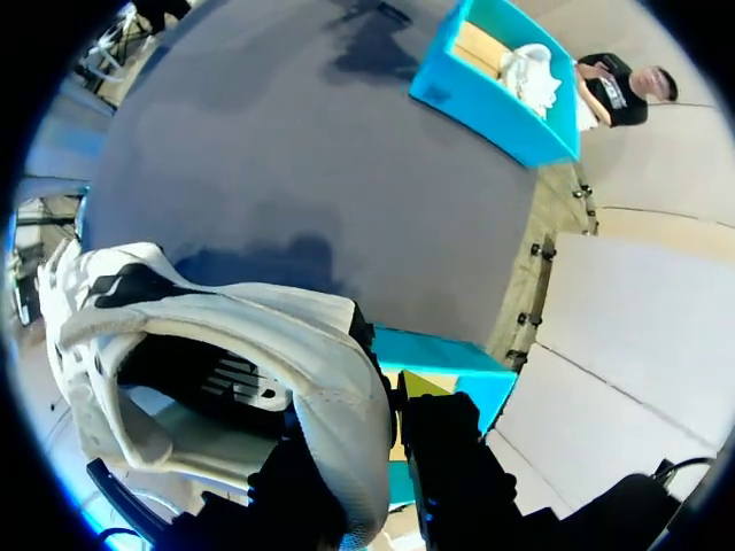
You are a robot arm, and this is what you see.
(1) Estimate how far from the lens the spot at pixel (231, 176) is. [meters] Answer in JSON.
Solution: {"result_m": 0.292}
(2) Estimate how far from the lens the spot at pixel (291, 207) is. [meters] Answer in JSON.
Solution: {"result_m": 0.330}
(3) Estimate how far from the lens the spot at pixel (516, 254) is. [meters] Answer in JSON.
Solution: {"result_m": 0.457}
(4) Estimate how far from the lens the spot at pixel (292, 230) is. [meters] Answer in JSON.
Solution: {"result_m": 0.338}
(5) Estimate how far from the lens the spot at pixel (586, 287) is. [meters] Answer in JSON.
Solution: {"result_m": 1.131}
